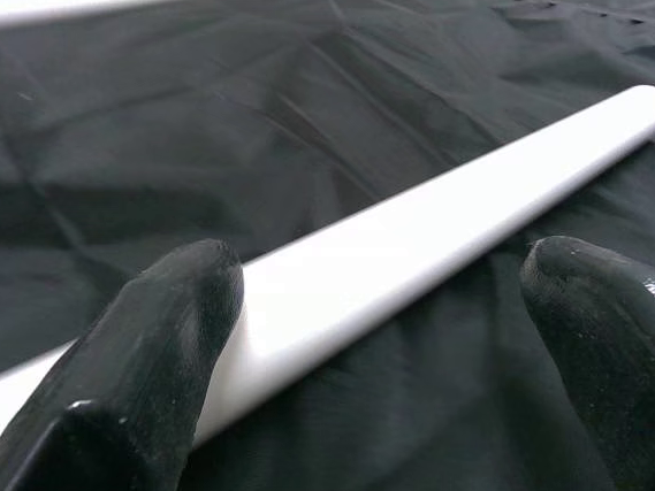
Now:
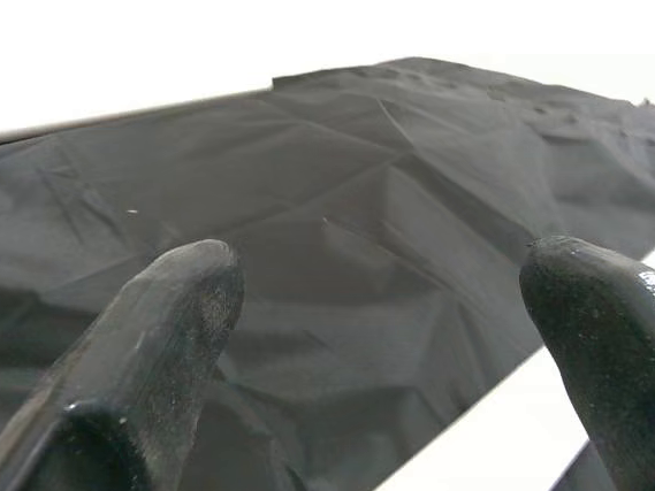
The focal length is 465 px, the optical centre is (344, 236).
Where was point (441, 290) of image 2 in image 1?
[314, 153]
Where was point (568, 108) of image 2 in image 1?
out of view
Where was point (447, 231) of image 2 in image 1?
[348, 102]
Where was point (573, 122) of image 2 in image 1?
[550, 7]
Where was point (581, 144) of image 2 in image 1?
[548, 24]
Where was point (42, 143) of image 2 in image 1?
out of view
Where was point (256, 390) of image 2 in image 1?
[67, 244]
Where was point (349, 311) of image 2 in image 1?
[202, 173]
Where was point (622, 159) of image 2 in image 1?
[590, 37]
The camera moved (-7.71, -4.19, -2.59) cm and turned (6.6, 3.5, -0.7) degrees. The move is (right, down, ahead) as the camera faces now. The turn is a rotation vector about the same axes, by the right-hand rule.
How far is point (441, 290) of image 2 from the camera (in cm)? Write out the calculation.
In image 1: (314, 153)
Lens distortion: small
With the camera's turn undone = (314, 153) rotated by (-6.6, -3.5, 0.7) degrees = (287, 207)
Disparity in x = 287 - 441 = -154 px
Pixels from centre = 287 - 344 = -57 px
Depth = (focal length × move right - pixels from centre × move ahead) / disparity = (465 × (-7.71) - (-57) × (-2.59)) / (-154) = (-3585.15 - 147.63) / (-154) = -3732.78 / (-154) = 24.2 cm
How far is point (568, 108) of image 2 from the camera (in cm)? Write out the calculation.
In image 1: out of view, so can't triangulate
Estimated depth ≈ 53.5 cm
